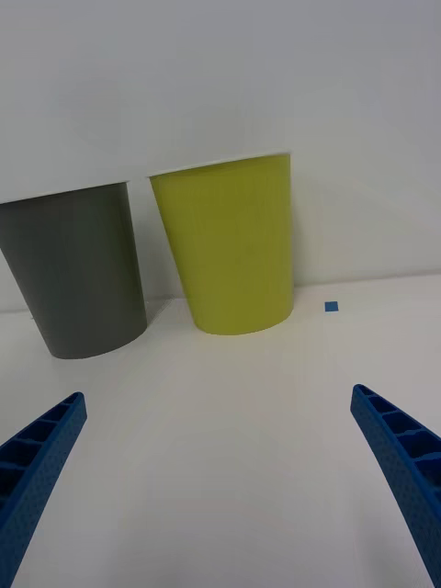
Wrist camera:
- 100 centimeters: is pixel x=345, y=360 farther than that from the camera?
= no
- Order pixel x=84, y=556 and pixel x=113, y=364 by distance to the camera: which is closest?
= pixel x=84, y=556
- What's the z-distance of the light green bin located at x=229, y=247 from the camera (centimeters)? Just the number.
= 45.8
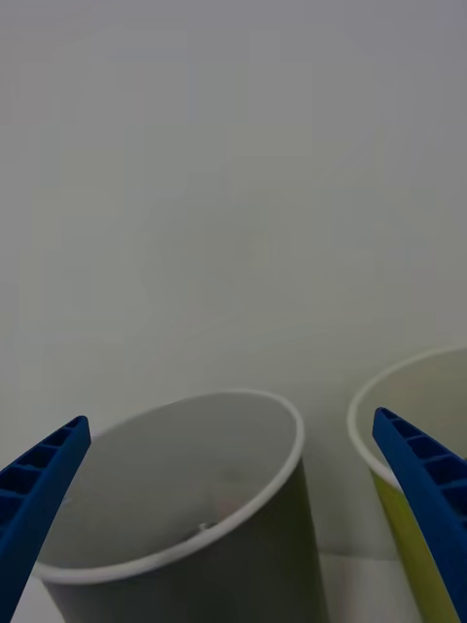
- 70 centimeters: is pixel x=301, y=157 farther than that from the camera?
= no
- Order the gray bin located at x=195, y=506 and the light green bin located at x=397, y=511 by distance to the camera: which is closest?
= light green bin
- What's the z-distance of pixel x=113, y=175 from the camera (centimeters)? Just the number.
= 39.0
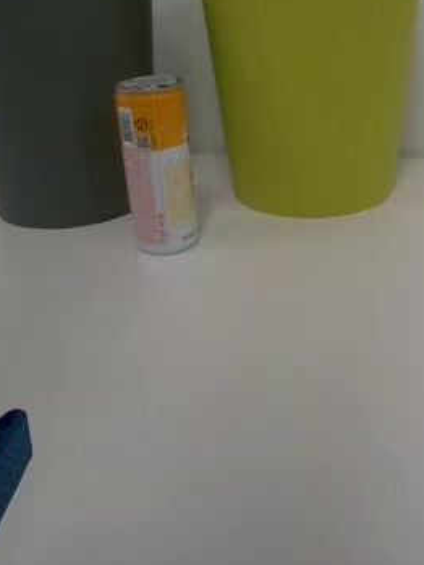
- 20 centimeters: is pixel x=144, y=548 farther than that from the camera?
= yes
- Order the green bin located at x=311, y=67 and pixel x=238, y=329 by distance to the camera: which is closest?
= pixel x=238, y=329
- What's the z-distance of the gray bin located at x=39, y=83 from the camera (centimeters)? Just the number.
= 51.0
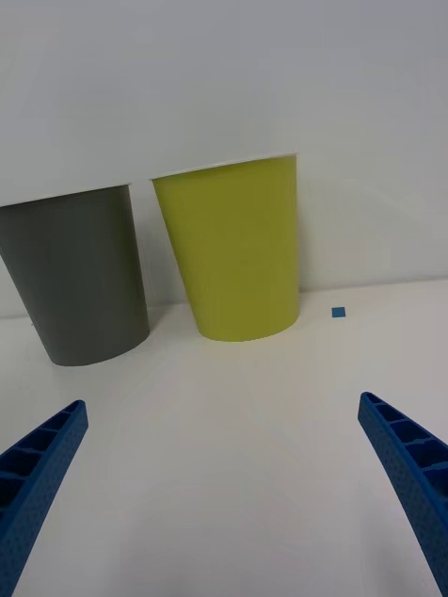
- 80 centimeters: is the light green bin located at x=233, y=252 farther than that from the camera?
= no
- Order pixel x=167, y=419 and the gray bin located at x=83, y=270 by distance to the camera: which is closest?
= pixel x=167, y=419
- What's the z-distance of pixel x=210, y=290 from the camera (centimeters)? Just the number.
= 49.1
